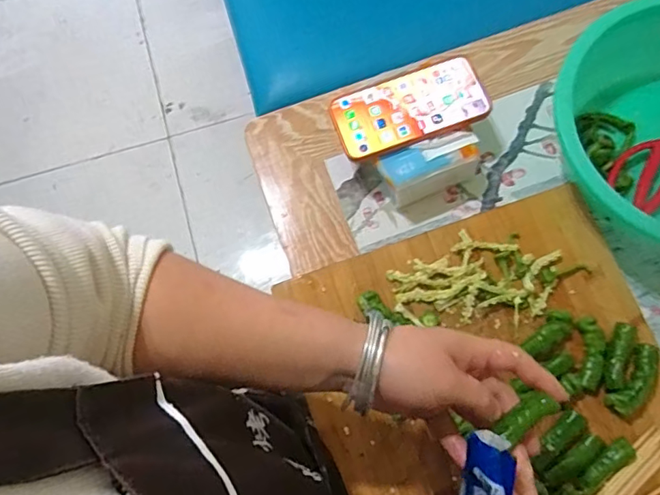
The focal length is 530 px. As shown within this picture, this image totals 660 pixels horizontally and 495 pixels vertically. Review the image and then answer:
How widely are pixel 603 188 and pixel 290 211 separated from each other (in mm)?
326

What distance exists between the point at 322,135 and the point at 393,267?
191 mm

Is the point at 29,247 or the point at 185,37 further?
the point at 185,37

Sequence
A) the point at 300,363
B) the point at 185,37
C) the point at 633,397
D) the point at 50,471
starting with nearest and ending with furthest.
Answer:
1. the point at 50,471
2. the point at 300,363
3. the point at 633,397
4. the point at 185,37

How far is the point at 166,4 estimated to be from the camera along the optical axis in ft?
5.21

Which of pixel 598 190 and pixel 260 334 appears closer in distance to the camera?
pixel 260 334

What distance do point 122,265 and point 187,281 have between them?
0.04 metres

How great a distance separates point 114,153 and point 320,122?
104.4 cm

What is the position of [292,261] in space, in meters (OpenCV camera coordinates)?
(-0.041, 0.016, 0.584)

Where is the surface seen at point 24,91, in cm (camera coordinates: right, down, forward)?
(-88.5, -45.3, 153.9)

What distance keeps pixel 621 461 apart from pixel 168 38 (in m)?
1.54

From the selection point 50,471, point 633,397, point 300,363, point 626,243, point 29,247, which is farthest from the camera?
point 626,243

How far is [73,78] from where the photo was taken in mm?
1560

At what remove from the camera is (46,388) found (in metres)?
0.19

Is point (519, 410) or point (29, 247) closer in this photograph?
point (29, 247)

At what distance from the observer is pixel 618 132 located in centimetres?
59.0

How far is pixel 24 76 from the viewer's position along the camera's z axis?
1.56 metres

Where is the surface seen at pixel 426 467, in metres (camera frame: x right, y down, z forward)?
(0.090, 0.205, 0.488)

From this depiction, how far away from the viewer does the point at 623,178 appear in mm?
580

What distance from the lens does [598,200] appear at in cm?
51.3

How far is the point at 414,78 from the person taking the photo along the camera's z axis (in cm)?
56.7

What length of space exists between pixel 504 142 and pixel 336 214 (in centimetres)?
21.2

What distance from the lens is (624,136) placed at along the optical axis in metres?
0.59
